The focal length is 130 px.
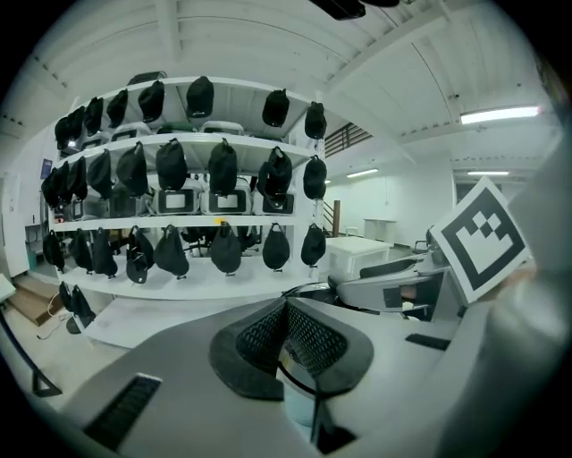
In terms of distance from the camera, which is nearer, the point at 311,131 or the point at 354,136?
the point at 311,131

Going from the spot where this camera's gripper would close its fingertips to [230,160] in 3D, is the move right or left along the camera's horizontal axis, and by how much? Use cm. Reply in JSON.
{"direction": "left", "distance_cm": 24.6}

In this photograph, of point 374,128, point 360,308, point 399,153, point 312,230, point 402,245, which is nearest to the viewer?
point 360,308

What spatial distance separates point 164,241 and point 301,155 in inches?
33.44

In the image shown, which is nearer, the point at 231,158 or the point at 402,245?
the point at 231,158

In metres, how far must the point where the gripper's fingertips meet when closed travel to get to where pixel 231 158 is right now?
0.607

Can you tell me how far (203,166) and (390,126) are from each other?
3271 mm

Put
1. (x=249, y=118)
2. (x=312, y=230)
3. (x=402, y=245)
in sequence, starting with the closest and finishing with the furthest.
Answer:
(x=312, y=230) → (x=249, y=118) → (x=402, y=245)

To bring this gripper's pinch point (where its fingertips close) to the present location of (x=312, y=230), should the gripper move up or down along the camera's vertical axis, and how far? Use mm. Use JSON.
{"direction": "up", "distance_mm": 62}

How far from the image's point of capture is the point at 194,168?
3.210 feet

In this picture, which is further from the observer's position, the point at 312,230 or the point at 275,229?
the point at 312,230

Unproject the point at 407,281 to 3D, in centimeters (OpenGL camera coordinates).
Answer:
(10.4, -4.2, -8.9)

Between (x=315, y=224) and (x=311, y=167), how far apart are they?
1.115ft

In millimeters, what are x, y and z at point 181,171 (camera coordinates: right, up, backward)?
(-474, 279, -504)

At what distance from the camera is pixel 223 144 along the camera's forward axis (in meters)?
0.536

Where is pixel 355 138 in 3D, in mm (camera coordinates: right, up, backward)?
(2005, 2680, -3168)

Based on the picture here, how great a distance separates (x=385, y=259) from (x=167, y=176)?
2.089m

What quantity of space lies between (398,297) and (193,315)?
4.654 feet

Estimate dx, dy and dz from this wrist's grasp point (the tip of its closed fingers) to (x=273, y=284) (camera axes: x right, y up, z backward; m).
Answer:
(-0.077, -0.276, -0.695)

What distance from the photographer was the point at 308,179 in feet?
2.408

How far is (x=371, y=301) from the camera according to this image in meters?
0.114

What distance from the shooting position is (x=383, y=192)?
3555 millimetres

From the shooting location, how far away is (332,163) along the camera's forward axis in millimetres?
4315

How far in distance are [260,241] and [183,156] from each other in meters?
1.414

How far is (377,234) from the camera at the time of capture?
367.0cm

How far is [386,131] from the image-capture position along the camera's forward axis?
1.873 m

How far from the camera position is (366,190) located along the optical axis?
404.4 centimetres
